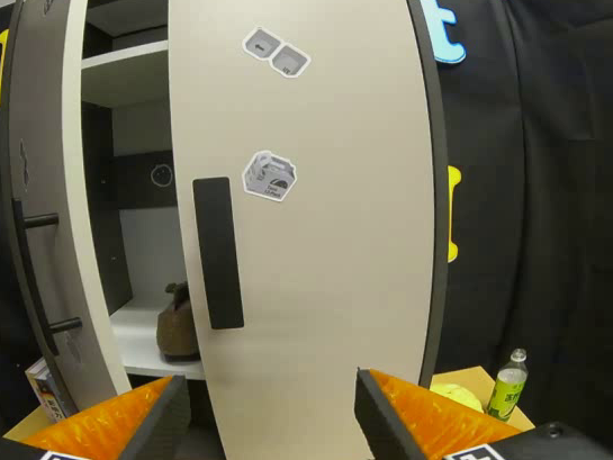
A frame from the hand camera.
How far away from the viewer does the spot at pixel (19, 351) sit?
Looks like 786 millimetres.
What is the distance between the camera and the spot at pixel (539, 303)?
Approximately 974 millimetres.
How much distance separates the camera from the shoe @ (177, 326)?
I'd say 424 millimetres.
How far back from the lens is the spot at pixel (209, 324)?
I'd say 347 millimetres.
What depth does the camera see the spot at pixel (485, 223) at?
I'd estimate 1028 millimetres.
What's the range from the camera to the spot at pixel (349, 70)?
Close to 322 millimetres.
